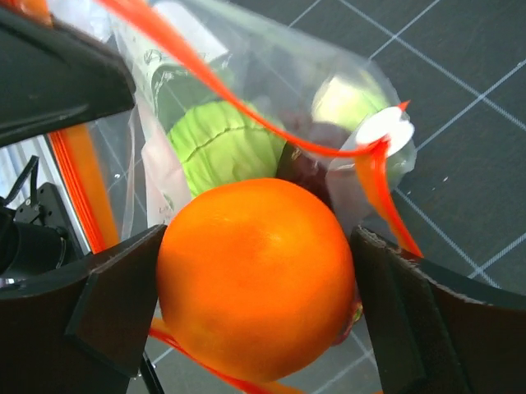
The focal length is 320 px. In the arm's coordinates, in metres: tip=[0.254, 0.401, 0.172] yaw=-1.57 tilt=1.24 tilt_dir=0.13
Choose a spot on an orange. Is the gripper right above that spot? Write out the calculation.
Orange: at (256, 275)
Where the gripper would land: (258, 235)
Error right in the image ≈ 0.012 m
Error up in the image ≈ -0.022 m
Image right, in the arm's axes = (cos(yaw), sin(yaw)) = (cos(-1.57), sin(-1.57)) = (0.001, -1.000)
Image up, in the arm's axes = (-sin(yaw), cos(yaw)) = (1.000, 0.001)
Move = error right × image right + error up × image up = 0.012 × (0.001, -1.000) + (-0.022) × (1.000, 0.001) = (-0.022, -0.012) m
Goal = tip + move = (0.254, 0.401) + (-0.022, -0.012) = (0.232, 0.389) m
Distance to move = √((-0.022)² + (-0.012)²) = 0.025 m
Lined up (within 0.02 m)? 0.025 ≥ 0.02, so no
